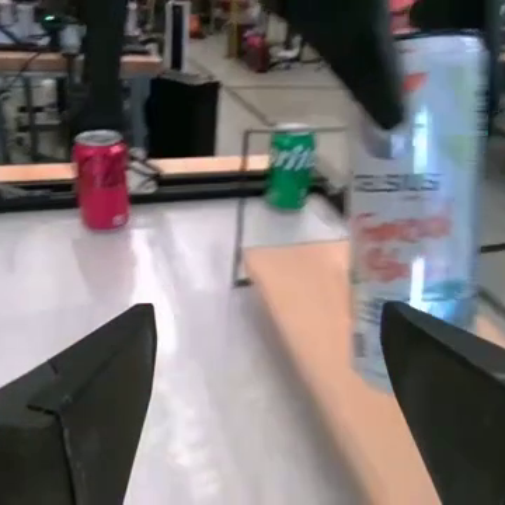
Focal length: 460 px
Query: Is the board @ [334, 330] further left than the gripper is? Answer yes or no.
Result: No
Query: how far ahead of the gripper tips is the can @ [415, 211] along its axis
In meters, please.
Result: 0.088 meters
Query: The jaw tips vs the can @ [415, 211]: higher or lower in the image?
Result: Lower
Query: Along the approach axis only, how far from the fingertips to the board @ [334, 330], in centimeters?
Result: 25.7 centimeters
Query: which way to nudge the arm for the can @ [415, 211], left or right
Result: Right
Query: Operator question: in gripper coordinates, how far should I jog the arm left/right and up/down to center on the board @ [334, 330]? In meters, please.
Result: Right 0.083 meters, down 0.154 meters
